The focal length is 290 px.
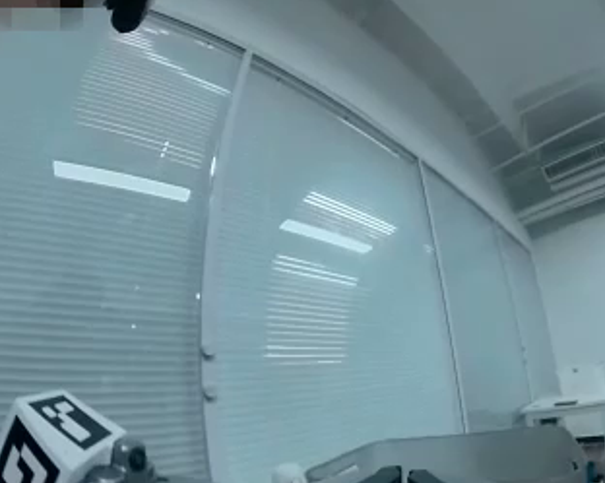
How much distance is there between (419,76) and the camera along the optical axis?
7.771ft

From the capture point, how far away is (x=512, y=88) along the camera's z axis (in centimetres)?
217.7

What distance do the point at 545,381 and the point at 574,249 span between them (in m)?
1.667

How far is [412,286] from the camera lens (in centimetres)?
125.4

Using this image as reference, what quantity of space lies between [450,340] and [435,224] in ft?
2.257

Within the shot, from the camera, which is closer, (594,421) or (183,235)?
(183,235)

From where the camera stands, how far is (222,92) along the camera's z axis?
3.686 feet

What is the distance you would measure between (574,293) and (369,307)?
9.802 ft

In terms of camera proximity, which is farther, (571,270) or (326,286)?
(571,270)

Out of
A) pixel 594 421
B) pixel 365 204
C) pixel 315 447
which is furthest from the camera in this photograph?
pixel 594 421

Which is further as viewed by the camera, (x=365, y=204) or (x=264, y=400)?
(x=365, y=204)

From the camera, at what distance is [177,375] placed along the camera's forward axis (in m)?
0.671

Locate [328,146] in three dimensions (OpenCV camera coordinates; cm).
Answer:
(10.2, -42.2, 134.0)

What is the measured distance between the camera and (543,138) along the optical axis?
8.306 feet

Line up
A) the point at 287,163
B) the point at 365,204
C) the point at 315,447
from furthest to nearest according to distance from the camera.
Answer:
the point at 365,204, the point at 287,163, the point at 315,447

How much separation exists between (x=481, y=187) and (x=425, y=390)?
2.039 m

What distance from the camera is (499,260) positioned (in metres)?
2.038

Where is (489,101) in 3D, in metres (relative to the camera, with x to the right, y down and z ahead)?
(1.588, -1.406, 2.339)

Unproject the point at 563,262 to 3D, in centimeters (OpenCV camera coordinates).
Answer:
(292.8, 7.4, 250.5)

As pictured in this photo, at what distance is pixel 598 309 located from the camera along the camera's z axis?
6.630ft

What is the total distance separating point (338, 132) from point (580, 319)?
3.158 m

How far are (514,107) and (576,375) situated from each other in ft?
8.297

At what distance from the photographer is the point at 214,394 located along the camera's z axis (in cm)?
66.0
